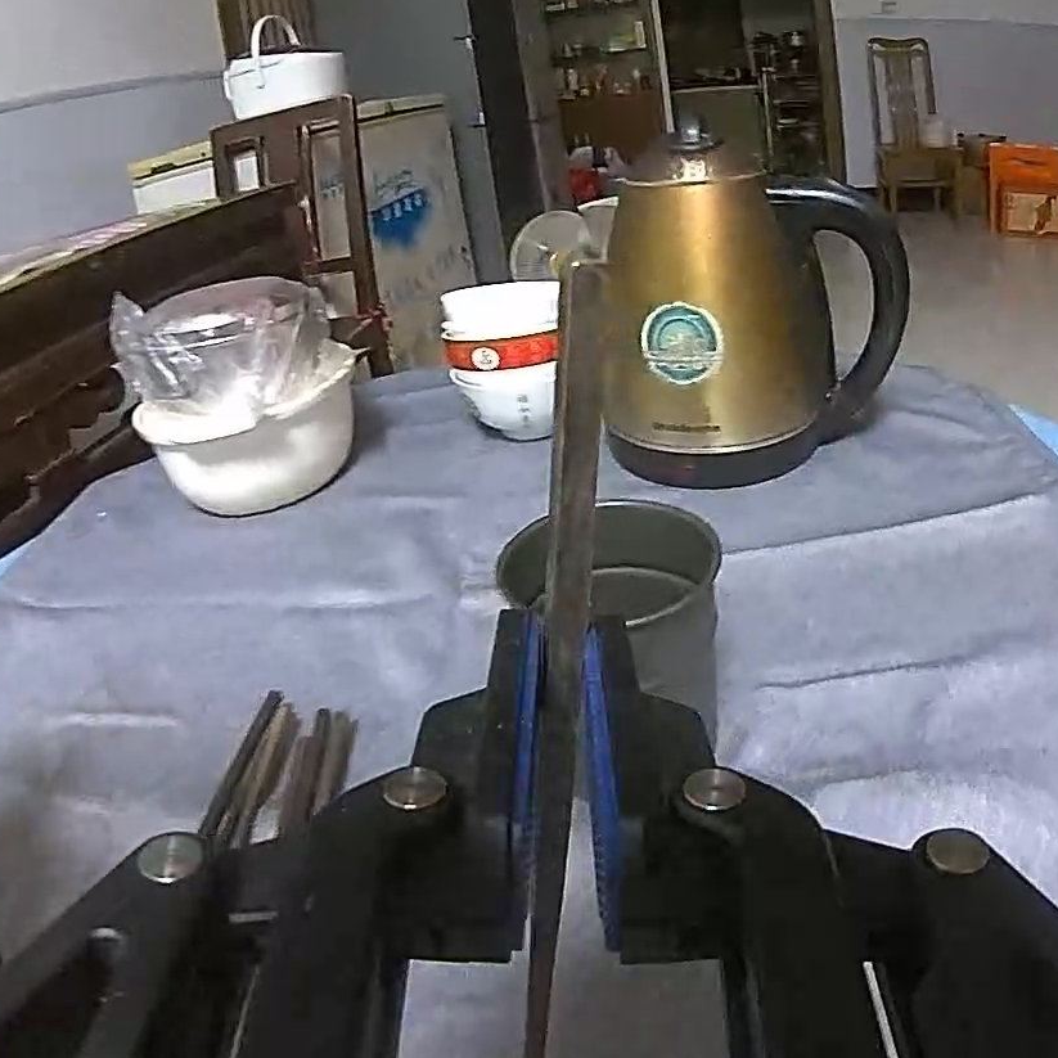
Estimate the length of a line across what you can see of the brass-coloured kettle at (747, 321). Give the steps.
True size ≈ 20.1 cm
Edges: (709, 486), (781, 179)
Apparent size = √((781 - 709)² + (486 - 179)²) = 315 px
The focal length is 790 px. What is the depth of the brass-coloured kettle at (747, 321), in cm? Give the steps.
Depth = focal length · true size / apparent size = 790 · 20.1 / 315 = 50.4 cm
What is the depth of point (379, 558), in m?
0.482
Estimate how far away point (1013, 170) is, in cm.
334.6
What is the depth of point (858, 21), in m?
3.720
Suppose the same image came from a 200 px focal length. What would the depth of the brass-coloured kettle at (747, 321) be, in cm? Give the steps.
Depth = focal length · true size / apparent size = 200 · 20.1 / 315 = 12.8 cm
